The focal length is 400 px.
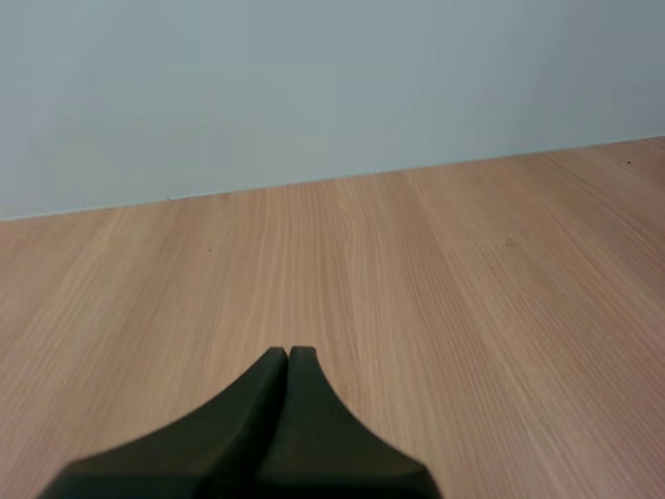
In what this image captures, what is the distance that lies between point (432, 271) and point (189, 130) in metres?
0.304

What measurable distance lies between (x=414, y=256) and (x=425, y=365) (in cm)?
11.5

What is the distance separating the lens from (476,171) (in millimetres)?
463

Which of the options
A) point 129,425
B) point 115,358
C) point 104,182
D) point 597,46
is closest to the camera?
point 129,425

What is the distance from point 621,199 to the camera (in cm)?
38.5

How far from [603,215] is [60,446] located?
45.5 cm

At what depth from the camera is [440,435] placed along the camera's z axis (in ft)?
0.720

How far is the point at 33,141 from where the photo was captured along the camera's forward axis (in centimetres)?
43.4

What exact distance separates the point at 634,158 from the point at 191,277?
1.605 feet

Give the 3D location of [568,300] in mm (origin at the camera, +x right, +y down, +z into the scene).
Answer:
(169, 34, 288)

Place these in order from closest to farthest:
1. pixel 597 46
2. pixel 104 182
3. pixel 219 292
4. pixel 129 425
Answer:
pixel 129 425, pixel 219 292, pixel 597 46, pixel 104 182

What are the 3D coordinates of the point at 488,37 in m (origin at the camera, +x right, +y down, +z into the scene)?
(0.156, -0.219, 0.405)

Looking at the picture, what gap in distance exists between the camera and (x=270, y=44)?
0.395m

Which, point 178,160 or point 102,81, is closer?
point 102,81

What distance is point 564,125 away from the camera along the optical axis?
1.537 ft

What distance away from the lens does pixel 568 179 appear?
0.427 metres

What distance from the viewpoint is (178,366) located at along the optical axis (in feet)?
0.908

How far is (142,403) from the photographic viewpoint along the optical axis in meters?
0.255

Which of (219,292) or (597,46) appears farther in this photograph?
(597,46)

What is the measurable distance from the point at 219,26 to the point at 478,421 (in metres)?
0.398

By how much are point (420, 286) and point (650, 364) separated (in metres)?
0.151

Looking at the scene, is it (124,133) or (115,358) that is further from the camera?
(124,133)

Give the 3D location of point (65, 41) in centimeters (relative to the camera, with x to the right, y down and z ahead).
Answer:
(-25.6, -20.2, 37.9)
